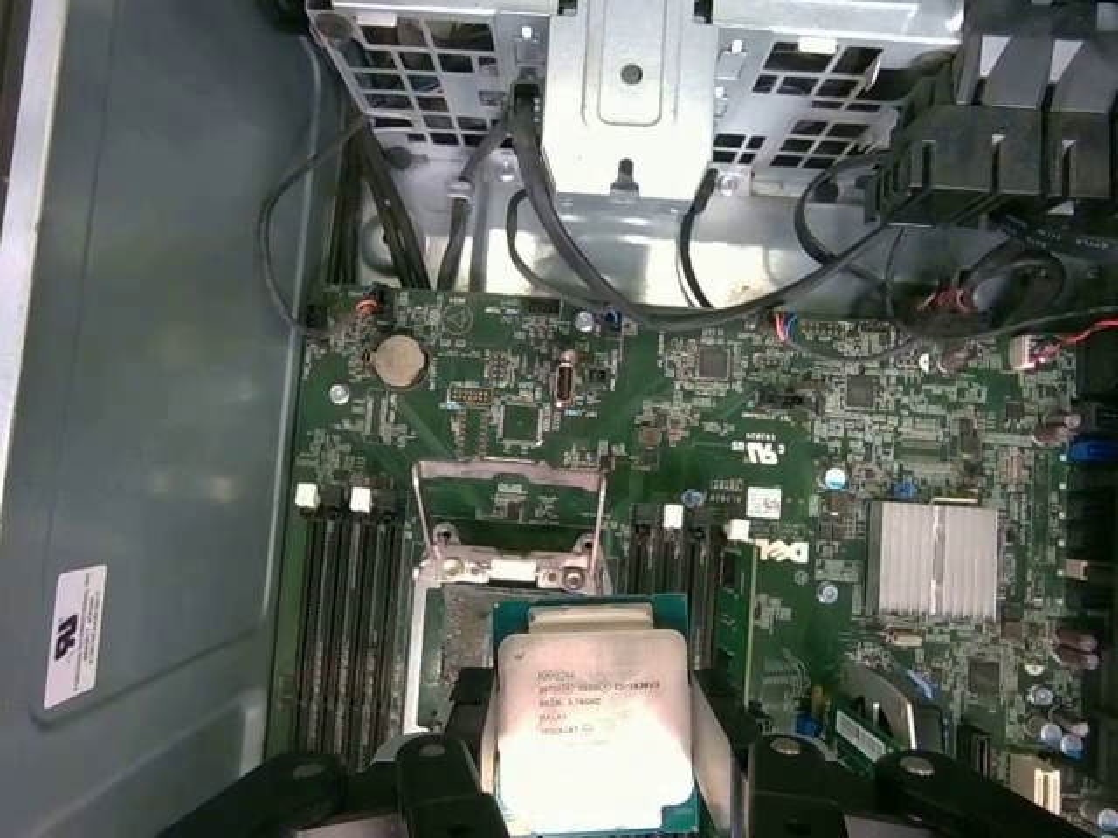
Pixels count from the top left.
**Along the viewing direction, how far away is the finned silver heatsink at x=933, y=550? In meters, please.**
Estimated at 0.255 meters.

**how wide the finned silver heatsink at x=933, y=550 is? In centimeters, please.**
The finned silver heatsink at x=933, y=550: about 4.7 centimeters.

